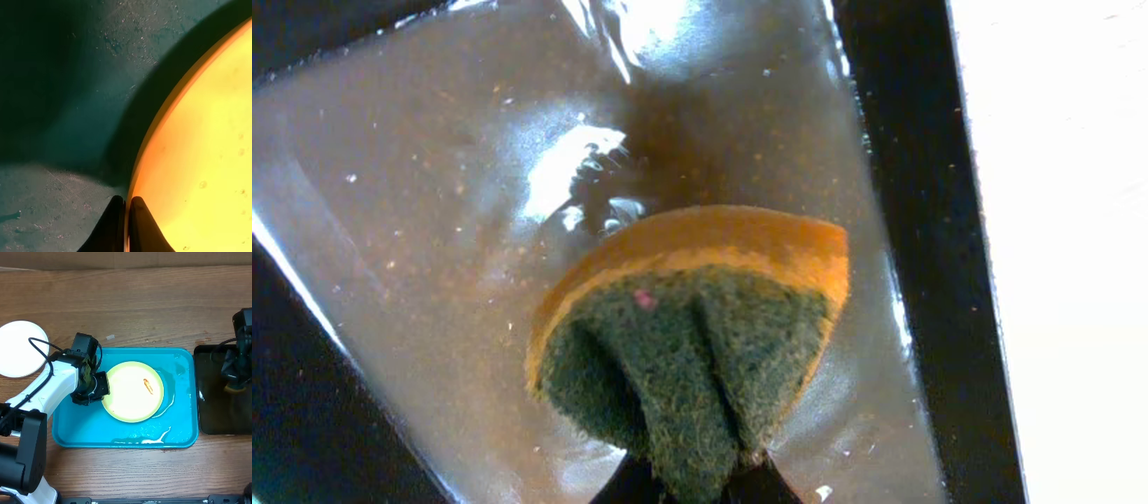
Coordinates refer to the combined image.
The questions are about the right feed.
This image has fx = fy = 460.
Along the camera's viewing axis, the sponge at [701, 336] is 7 centimeters out.
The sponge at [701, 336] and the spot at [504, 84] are 9 centimeters apart.
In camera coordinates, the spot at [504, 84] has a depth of 12 centimeters.
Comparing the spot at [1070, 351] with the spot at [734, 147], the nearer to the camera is the spot at [734, 147].
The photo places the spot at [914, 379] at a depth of 16 centimeters.
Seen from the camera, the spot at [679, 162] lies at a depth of 13 centimeters.
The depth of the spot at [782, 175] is 14 centimeters.
